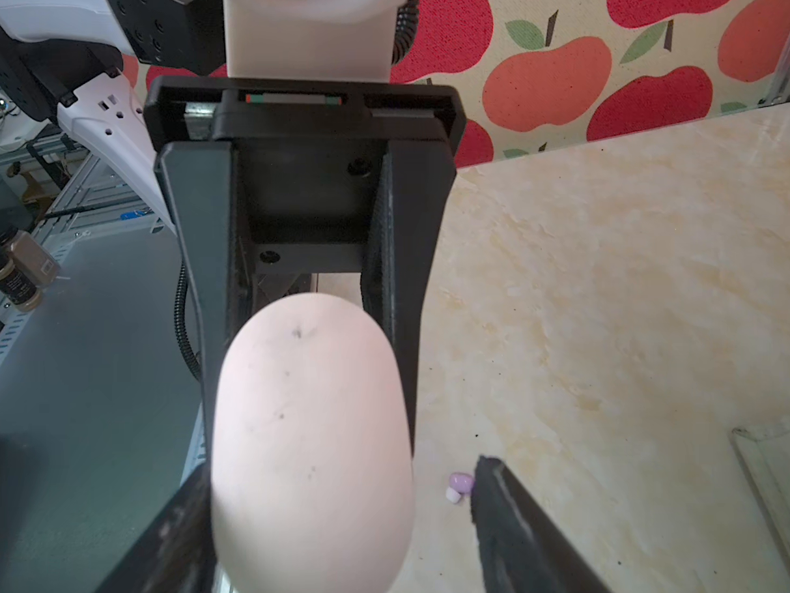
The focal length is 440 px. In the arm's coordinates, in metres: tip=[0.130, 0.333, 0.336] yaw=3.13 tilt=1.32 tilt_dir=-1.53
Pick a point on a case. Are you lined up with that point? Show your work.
Case: at (312, 471)
Going straight down, the gripper lands at: (347, 487)
Offset right in the image ≈ -0.001 m
Offset up in the image ≈ -0.006 m, ignoring height (the point only appears above the landing spot because of the viewpoint)
Image right, in the arm's axes = (cos(yaw), sin(yaw)) = (cos(3.13), sin(3.13)) = (-1.000, 0.012)
Image up, in the arm's axes = (-sin(yaw), cos(yaw)) = (-0.012, -1.000)
Move = offset right × image right + offset up × image up = -0.001 × (-1.000, 0.012) + (-0.006) × (-0.012, -1.000) = (0.001, 0.006) m
New position = tip + move = (0.130, 0.333) + (0.001, 0.006) = (0.131, 0.339) m
Distance to move = √(0.001² + 0.006²) = 0.006 m
Lined up (within 0.02 m)? 0.006 < 0.02, so yes
